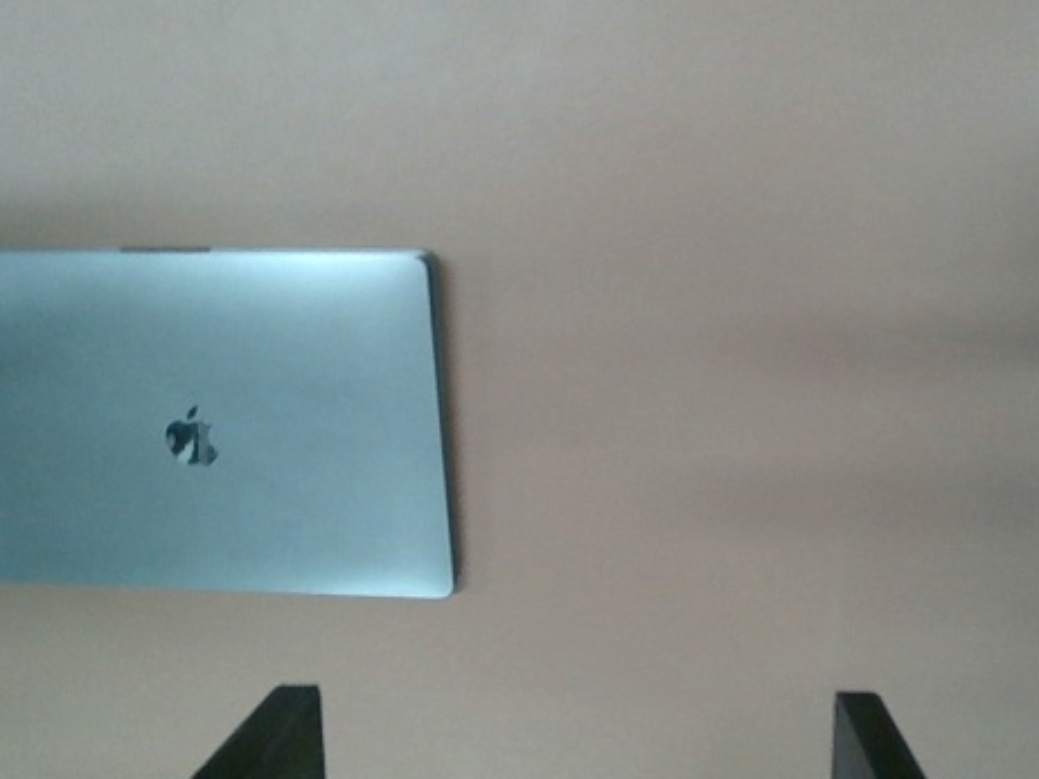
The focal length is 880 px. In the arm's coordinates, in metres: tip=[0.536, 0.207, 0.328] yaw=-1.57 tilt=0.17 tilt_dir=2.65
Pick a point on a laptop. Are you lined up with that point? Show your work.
Laptop: pixel (170, 417)
Where the gripper would land: (665, 343)
Gap right in the image ~ -0.291 m
Gap up in the image ~ -0.045 m
Image right, in the arm's axes = (cos(yaw), sin(yaw)) = (cos(-1.57), sin(-1.57)) = (0.001, -1.000)
Image up, in the arm's axes = (-sin(yaw), cos(yaw)) = (1.000, 0.001)
Move = gap right * image right + gap up * image up = -0.291 * (0.001, -1.000) + (-0.045) * (1.000, 0.001) = (-0.045, 0.291) m
Goal = tip + move = (0.536, 0.207) + (-0.045, 0.291) = (0.491, 0.498) m
Distance to move = sqrt((-0.045)**2 + 0.291**2) = 0.294 m
Lined up (within 0.02 m)? 0.294 >= 0.02, so no
